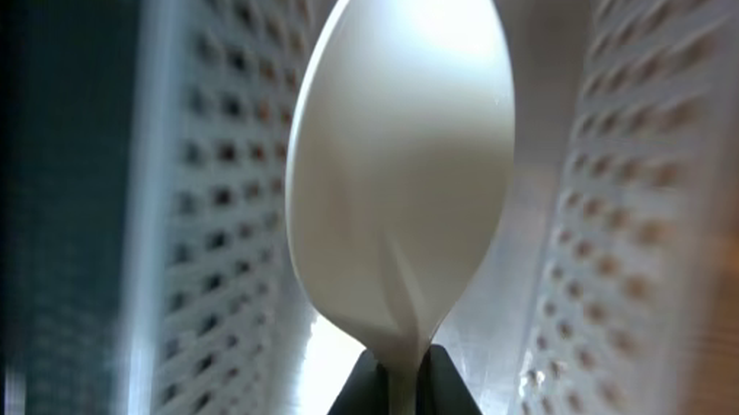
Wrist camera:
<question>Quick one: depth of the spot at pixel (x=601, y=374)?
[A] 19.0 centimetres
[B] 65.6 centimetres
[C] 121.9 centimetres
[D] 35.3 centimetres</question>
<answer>A</answer>
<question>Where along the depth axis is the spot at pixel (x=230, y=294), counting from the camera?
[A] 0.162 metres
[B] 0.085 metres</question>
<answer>A</answer>
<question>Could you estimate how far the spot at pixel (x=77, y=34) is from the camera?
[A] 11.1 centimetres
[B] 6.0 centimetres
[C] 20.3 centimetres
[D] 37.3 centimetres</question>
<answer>C</answer>
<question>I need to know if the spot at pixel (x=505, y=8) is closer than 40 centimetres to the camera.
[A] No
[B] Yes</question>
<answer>B</answer>
